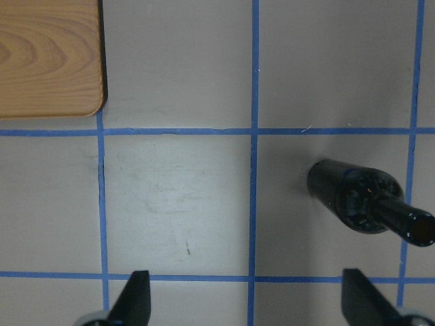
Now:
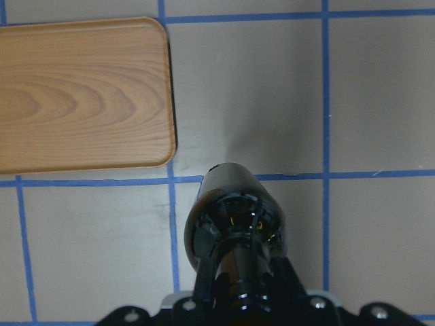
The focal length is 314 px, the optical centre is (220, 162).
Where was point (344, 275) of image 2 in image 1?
[272, 234]
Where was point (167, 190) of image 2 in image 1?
[96, 142]
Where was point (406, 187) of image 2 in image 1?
[335, 145]
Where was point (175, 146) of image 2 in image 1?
[103, 97]
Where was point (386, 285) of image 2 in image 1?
[315, 246]
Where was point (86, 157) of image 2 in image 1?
[18, 107]
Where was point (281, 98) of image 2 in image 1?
[210, 52]
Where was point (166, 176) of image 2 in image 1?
[96, 127]
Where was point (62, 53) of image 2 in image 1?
out of view
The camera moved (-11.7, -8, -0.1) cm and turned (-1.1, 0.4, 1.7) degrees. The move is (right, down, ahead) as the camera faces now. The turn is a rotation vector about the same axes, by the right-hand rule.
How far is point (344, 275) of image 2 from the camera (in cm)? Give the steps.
Same point in image 1: (272, 234)
Lens distortion: small
With the camera's turn undone = (272, 234) rotated by (1.1, -0.4, -1.7) degrees = (272, 226)
Disparity in x = 272 - 344 = -72 px
Pixels from centre = 272 - 220 = 52 px
Depth = (focal length * move right - pixels from centre * move ahead) / disparity = (314 * (-11.7) - 52 * (-0.1)) / (-72) = (-3673.8 - (-5.2)) / (-72) = -3668.6 / (-72) = 51.0 cm
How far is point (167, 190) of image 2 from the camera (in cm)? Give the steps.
Same point in image 1: (96, 142)
Lens distortion: small
With the camera's turn undone = (96, 142) rotated by (1.1, -0.4, -1.7) degrees = (93, 140)
Disparity in x = 93 - 167 = -74 px
Pixels from centre = 93 - 220 = -127 px
Depth = (focal length * move right - pixels from centre * move ahead) / disparity = (314 * (-11.7) - (-127) * (-0.1)) / (-74) = (-3673.8 - 12.7) / (-74) = -3686.5 / (-74) = 49.8 cm
